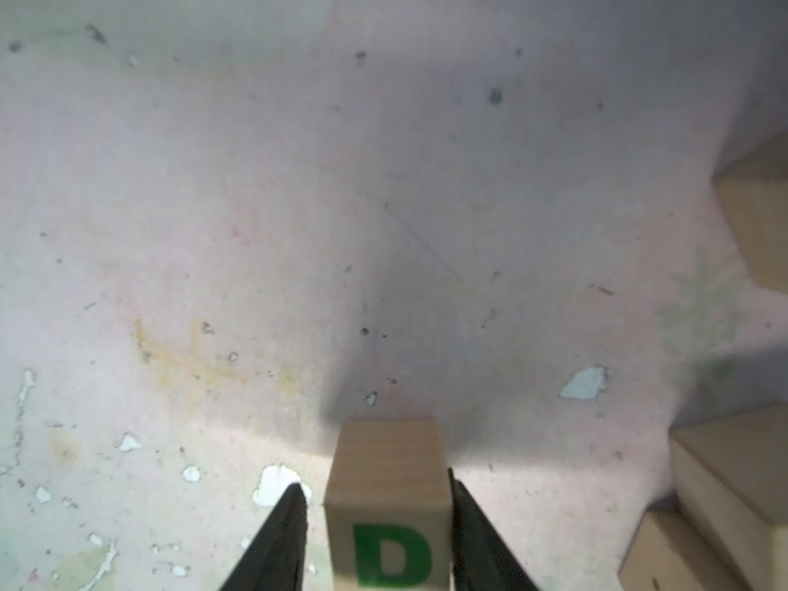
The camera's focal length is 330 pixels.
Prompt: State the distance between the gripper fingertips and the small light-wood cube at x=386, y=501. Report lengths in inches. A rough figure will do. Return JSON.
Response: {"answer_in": 1}

